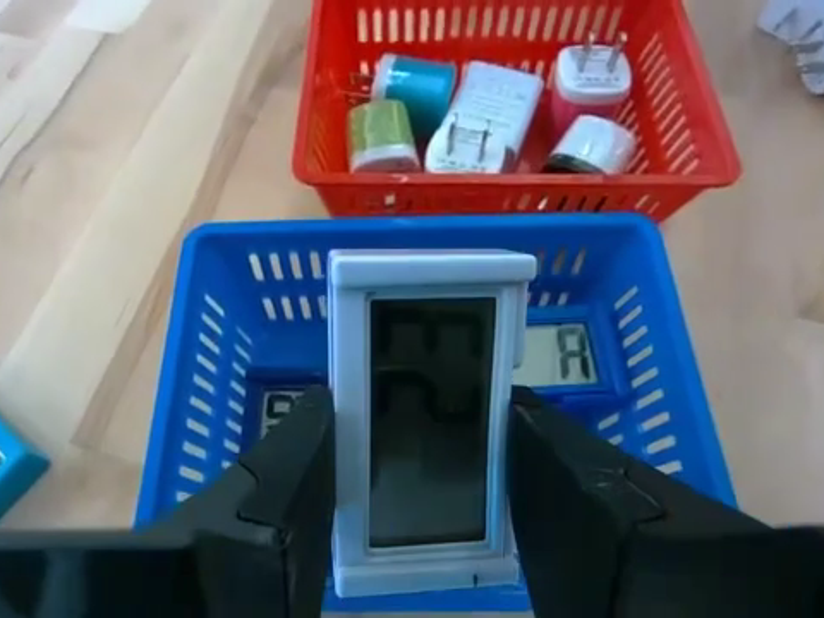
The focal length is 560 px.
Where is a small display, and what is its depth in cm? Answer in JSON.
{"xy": [558, 359], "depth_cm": 18.7}
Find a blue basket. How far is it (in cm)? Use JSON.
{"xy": [249, 306], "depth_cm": 20.9}
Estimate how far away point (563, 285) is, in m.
0.199
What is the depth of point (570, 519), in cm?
7.2
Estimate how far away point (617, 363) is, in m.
0.185
